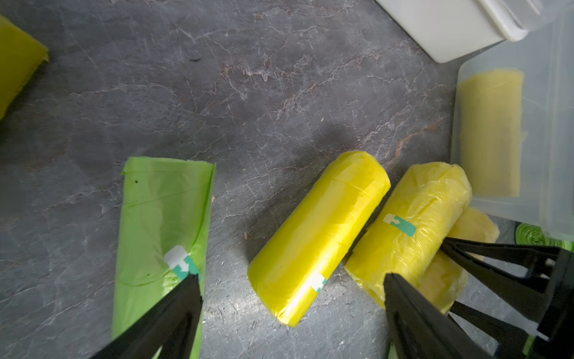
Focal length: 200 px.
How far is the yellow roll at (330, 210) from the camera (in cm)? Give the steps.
Real size ≈ 12.8 cm
Endpoints: (265, 306), (369, 155)
Size in the image = √((369 − 265)² + (306 − 155)²) = 183 px
Distance from the camera = focal length × real size ÷ size in the image = 200 × 12.8 ÷ 183 = 14.0 cm
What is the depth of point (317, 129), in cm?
19.2
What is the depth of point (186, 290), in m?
0.082
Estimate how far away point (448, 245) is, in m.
0.194
